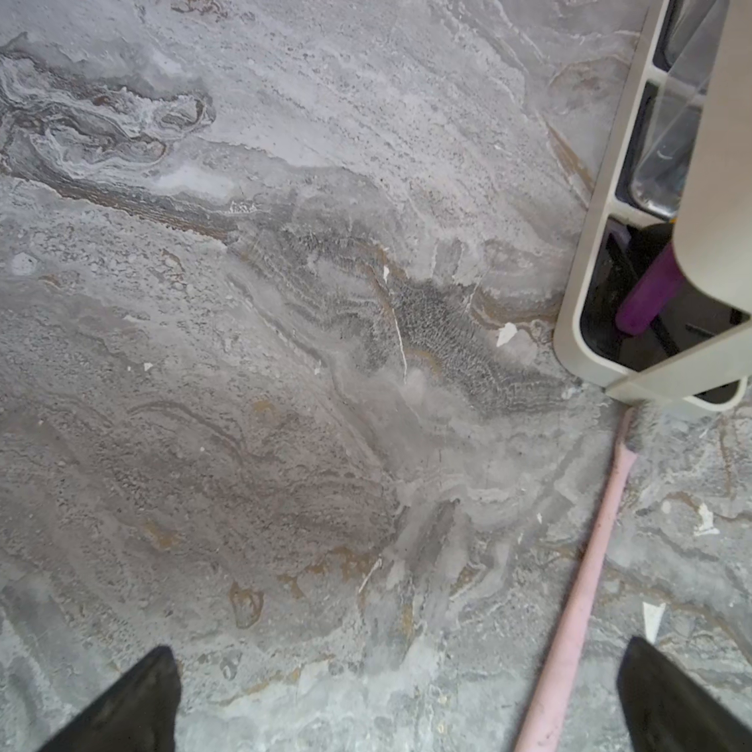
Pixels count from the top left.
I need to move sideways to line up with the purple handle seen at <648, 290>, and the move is 10.1 cm right.
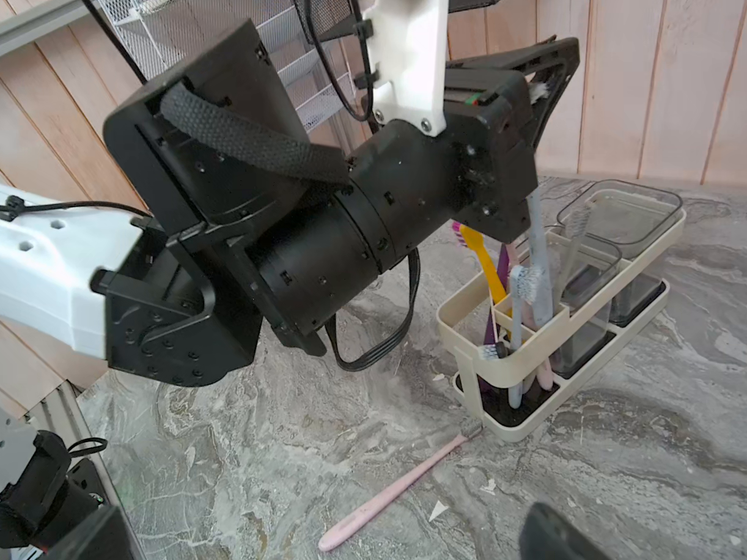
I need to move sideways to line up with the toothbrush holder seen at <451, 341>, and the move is 10.7 cm right.
